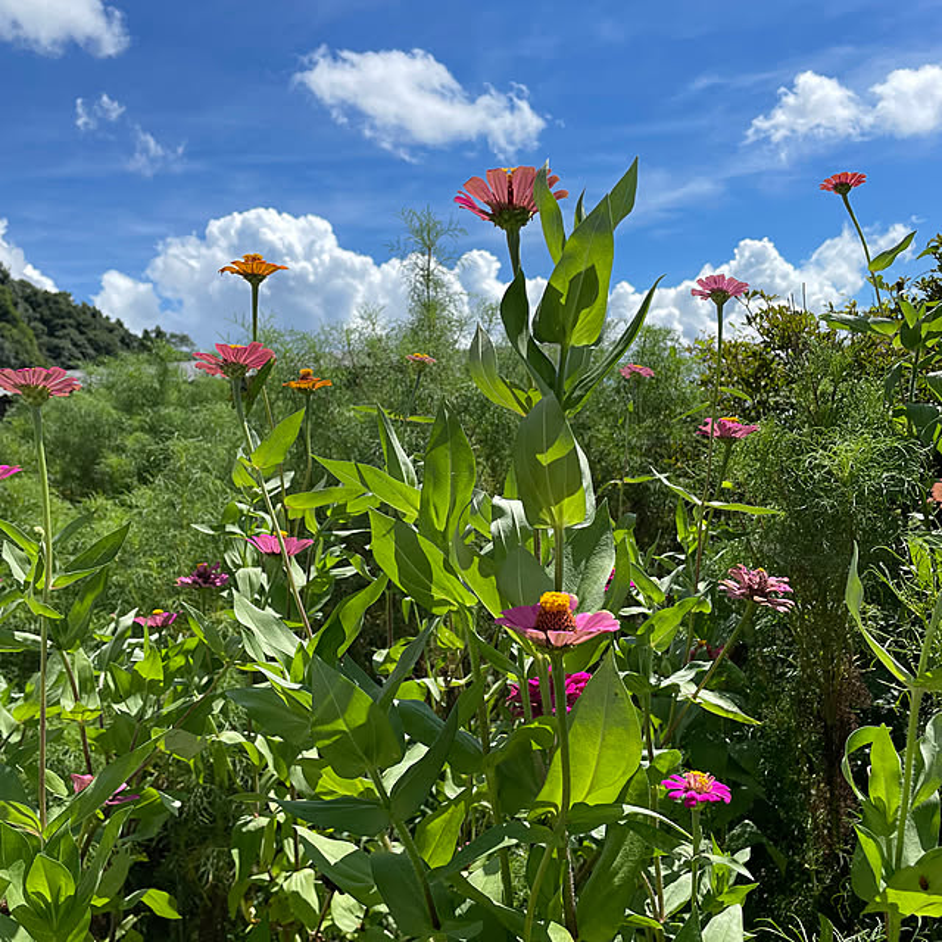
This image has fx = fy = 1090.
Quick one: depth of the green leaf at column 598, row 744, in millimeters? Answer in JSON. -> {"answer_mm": 625}
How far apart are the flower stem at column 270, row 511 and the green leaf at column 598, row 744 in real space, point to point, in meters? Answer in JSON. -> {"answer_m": 0.501}
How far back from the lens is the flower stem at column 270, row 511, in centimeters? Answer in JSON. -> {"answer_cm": 103.4}
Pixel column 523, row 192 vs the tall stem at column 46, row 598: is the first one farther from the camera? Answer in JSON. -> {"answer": false}
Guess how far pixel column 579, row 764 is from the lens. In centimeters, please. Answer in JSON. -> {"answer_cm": 63.3}
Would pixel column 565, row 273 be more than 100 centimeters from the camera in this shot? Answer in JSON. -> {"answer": false}
